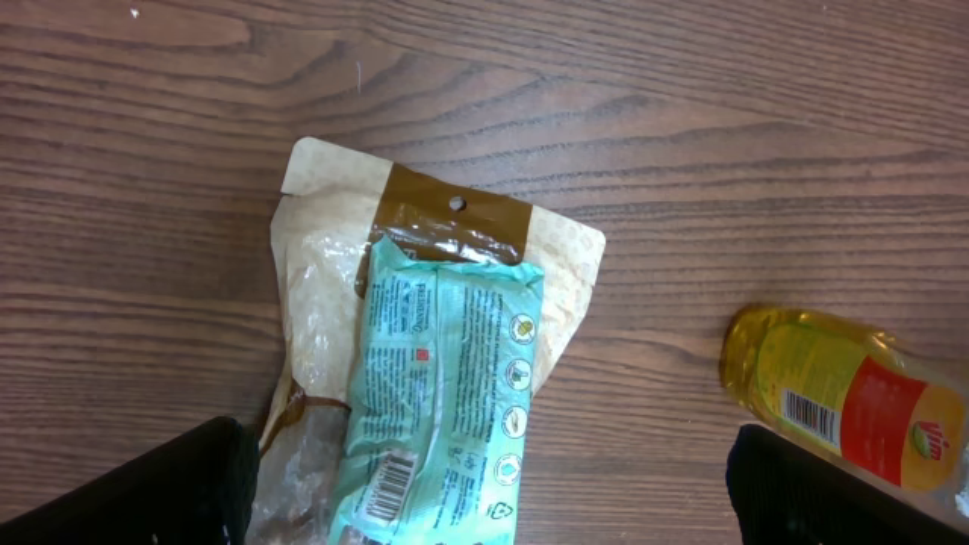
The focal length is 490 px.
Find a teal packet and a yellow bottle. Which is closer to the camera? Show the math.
Teal packet: at (429, 479), depth ≈ 19.8 cm
Yellow bottle: at (819, 373), depth ≈ 22.2 cm
Depths: 19.8 < 22.2
Answer: teal packet
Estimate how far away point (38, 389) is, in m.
0.22
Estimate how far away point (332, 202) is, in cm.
21.2
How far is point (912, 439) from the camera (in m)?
0.19
